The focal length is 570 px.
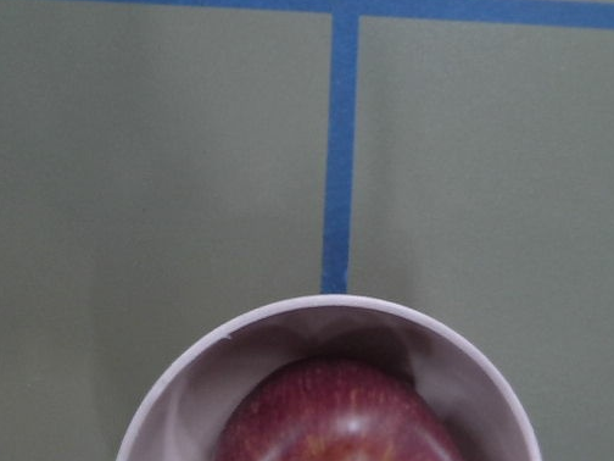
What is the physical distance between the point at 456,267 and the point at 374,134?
6.6 cm

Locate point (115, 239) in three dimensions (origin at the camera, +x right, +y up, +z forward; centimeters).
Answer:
(-7.8, -0.4, 23.4)

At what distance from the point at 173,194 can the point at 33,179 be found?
56 mm

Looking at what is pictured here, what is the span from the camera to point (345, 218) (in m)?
0.237

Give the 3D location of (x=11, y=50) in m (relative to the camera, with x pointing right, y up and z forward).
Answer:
(-0.118, 0.072, 0.231)

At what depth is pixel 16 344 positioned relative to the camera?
0.759ft

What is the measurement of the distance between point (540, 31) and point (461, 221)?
88 mm

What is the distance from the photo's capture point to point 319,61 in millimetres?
236

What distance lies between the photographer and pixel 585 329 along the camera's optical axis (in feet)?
0.783

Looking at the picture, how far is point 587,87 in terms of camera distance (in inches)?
9.40

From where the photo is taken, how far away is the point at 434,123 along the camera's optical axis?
0.237m

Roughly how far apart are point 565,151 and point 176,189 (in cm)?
16.6

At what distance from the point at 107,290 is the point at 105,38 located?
0.337ft

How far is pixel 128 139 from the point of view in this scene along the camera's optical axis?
234 millimetres

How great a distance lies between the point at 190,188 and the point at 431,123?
0.104 metres

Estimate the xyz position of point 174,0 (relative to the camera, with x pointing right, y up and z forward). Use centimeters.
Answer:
(-5.4, 9.4, 23.4)

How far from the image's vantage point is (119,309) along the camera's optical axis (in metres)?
0.233

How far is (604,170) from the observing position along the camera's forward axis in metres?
0.239
